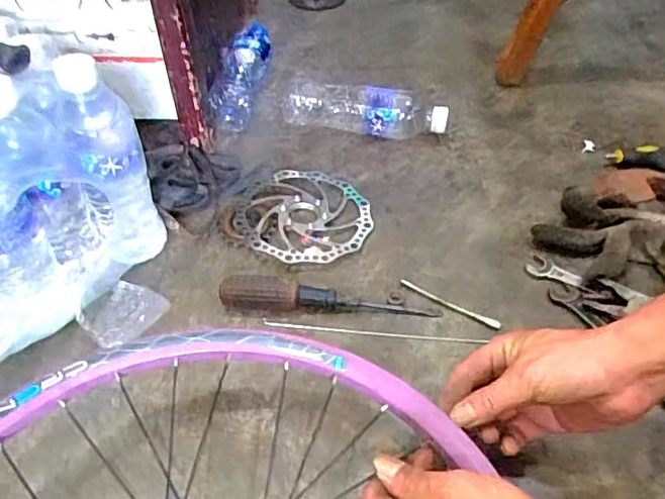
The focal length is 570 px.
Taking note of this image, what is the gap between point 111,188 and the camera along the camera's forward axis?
1.718 feet

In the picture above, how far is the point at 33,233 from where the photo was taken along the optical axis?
477mm

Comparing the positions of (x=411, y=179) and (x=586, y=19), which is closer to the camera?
(x=411, y=179)

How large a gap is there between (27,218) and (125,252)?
134mm

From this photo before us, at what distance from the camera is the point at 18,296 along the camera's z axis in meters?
0.495

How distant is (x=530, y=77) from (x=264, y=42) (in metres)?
0.400

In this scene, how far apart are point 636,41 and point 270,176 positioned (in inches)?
26.45

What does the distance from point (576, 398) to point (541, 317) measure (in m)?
0.167

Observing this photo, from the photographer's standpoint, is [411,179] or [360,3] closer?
[411,179]

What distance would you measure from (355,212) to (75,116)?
0.304m

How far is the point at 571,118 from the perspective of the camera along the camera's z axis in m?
0.799

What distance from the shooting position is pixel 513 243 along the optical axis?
24.73 inches

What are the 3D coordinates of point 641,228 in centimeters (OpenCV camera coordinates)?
(31.6, -2.1, 58.5)

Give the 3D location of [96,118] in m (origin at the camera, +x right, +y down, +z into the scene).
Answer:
(-0.203, -0.113, 0.493)

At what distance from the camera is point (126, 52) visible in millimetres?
689

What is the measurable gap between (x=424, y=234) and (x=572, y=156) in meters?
0.248

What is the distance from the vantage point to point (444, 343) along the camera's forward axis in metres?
0.537

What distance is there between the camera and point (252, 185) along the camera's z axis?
681 millimetres

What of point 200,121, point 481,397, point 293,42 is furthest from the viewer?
point 293,42

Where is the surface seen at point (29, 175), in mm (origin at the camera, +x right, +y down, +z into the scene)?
(-245, -60, 463)

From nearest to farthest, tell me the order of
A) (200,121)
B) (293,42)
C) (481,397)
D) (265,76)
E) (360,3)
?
(481,397) → (200,121) → (265,76) → (293,42) → (360,3)

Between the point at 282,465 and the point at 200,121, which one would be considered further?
the point at 200,121

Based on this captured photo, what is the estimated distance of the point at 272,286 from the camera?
546 millimetres
